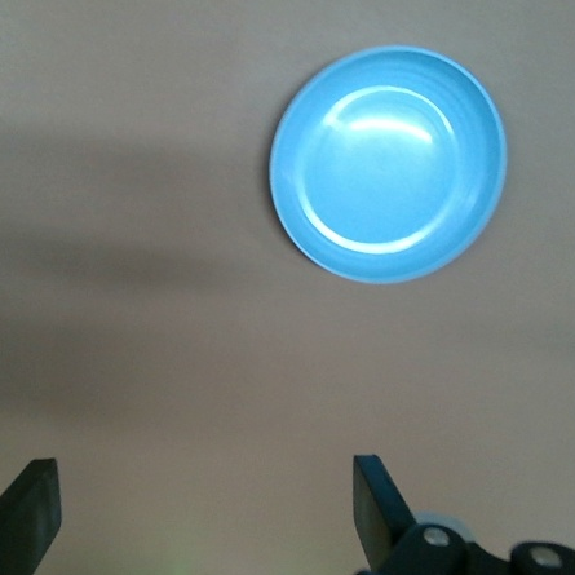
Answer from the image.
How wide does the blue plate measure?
Roughly 19.6 centimetres.

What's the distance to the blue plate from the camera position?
About 44.0 centimetres.

